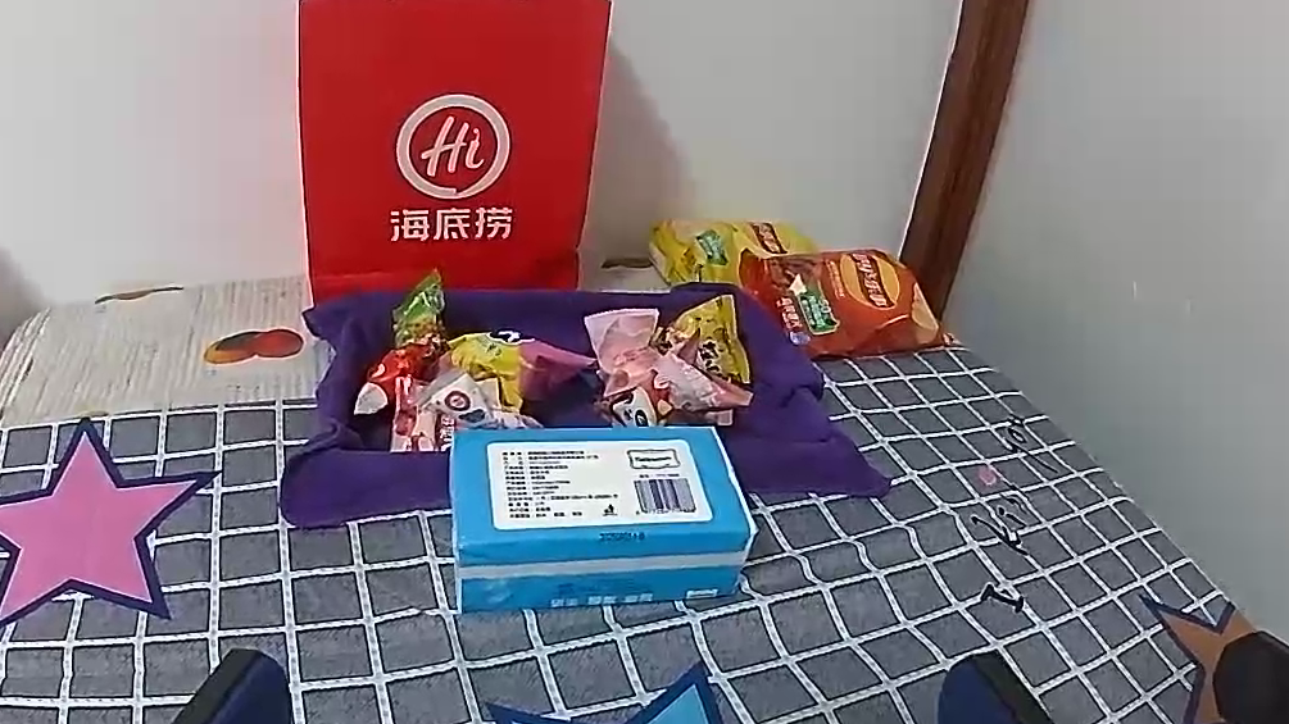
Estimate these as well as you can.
Given the red paper bag @ 446,96 and the blue box, return the one closer to the camera. blue box
What is the longest measurement of the blue box? [mm] Leave out the unit. 155
the depth at the purple cloth? [mm] Leave out the unit. 505
Looking at the blue box, how wide is it? [mm] Leave out the unit. 98
